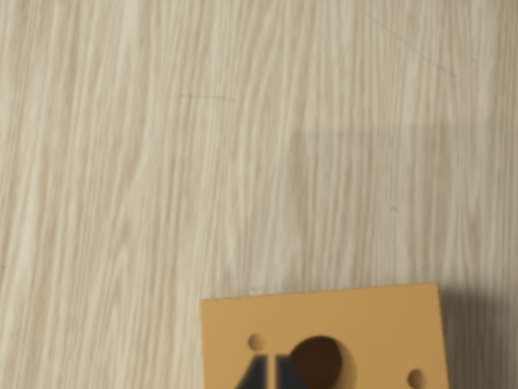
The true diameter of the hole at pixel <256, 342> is 7 mm.
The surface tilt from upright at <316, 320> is 90 degrees.
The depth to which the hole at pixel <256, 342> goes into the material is 4 mm.
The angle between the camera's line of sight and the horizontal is 83 degrees.
